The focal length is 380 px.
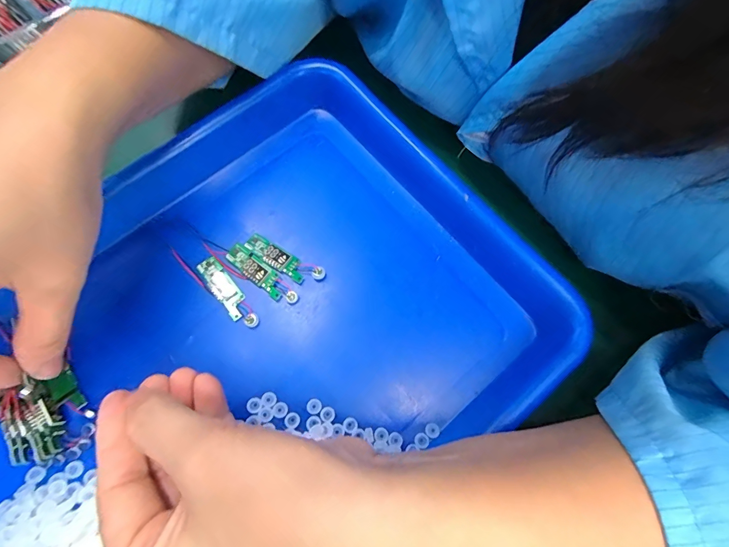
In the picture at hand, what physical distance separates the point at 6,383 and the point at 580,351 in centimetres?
26.9

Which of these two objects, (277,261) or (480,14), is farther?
(277,261)

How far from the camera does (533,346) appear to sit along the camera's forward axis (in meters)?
0.21

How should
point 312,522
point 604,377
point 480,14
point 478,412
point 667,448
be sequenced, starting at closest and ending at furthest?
point 312,522 < point 667,448 < point 480,14 < point 478,412 < point 604,377

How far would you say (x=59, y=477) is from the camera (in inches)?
7.71

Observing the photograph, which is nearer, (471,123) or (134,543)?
(134,543)

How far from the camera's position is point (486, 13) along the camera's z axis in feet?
0.56

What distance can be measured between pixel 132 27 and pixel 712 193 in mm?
252

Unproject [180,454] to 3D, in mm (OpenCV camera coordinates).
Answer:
(-57, 56, 119)

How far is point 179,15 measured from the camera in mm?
191

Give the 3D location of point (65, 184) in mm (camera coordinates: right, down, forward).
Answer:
(-117, -34, 154)

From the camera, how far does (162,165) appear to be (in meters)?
0.23

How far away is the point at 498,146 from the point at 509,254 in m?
0.07

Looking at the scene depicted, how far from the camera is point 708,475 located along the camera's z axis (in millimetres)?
130

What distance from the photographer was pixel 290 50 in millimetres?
252

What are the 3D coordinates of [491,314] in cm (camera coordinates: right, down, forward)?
(8.0, 2.6, 23.7)

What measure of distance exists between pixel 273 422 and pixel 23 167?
0.502ft

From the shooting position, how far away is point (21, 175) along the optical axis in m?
0.14

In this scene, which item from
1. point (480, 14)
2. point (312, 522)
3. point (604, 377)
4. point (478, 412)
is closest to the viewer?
point (312, 522)

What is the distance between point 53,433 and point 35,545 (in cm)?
5.0

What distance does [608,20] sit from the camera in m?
0.14

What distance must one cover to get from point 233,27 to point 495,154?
0.521 ft

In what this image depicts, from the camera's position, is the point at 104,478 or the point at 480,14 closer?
the point at 104,478
